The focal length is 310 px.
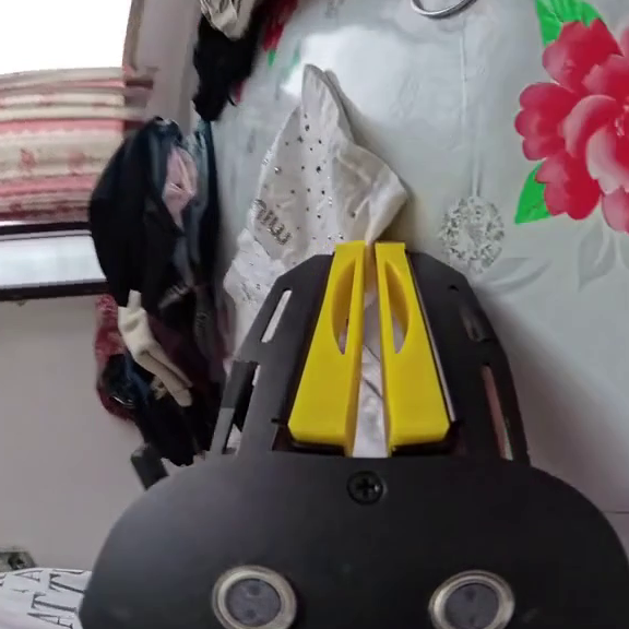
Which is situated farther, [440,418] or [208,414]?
[208,414]

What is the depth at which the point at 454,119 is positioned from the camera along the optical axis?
0.109 meters

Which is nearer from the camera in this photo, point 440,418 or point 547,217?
point 440,418

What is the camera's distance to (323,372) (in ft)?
0.252

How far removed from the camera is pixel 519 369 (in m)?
0.108

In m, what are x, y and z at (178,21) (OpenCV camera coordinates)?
(-0.767, -1.401, 1.002)

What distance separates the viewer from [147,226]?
50.3cm

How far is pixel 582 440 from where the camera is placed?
0.084 m

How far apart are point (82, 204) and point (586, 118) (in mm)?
2241

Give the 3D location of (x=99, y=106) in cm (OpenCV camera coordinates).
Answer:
(-119.5, -100.3, 116.3)

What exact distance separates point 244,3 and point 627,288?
0.425 m

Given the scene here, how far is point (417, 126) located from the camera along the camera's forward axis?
13.0cm

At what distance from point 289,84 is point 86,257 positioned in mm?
2108

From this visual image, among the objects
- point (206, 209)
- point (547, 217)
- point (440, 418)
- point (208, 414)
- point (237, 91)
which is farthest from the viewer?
point (208, 414)

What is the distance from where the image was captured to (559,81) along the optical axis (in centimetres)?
6.4

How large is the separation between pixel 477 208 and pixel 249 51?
1.511 ft

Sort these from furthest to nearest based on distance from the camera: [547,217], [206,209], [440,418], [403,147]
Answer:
[206,209] > [403,147] > [547,217] > [440,418]

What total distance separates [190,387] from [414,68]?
975mm

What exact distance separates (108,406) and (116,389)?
1074mm

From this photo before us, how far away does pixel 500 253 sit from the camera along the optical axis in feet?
0.348

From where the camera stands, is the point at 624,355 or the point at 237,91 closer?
the point at 624,355

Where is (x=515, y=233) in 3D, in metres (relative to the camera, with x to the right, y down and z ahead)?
(0.077, -0.029, 0.098)

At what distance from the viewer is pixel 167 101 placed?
1306 millimetres
